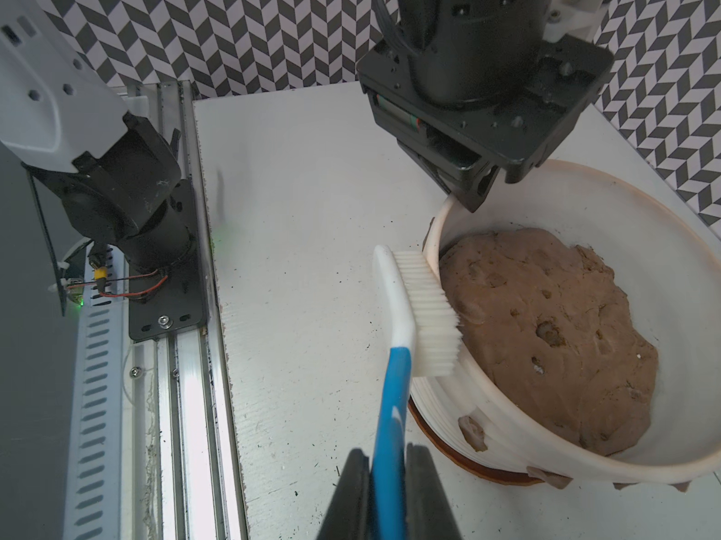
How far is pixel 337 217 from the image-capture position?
15.70 inches

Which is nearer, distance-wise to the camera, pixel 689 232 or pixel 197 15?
pixel 689 232

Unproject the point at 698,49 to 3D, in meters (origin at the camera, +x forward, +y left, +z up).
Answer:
(0.434, -0.471, 0.288)

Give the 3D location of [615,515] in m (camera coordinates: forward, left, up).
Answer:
(0.273, -0.232, -0.209)

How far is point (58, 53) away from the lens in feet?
0.605

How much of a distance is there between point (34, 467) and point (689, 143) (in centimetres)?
85.4

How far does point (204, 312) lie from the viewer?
314 mm

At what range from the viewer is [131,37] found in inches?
16.84

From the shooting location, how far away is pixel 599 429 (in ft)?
0.633

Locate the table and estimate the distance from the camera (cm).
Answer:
(312,232), 38.4 cm

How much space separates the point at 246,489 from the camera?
258 mm

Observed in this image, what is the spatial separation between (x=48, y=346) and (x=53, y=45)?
25.1 cm

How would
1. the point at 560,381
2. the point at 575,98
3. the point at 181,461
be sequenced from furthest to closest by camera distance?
the point at 181,461 → the point at 560,381 → the point at 575,98

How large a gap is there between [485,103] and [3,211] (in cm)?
50.9

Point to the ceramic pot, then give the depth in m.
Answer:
(712, 337), 0.190 m

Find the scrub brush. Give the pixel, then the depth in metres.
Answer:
(426, 314), 0.127 metres

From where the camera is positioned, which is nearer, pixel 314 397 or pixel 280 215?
pixel 314 397

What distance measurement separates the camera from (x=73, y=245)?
0.341 metres

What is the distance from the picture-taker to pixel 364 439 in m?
0.283

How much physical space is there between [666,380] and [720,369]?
0.029 metres
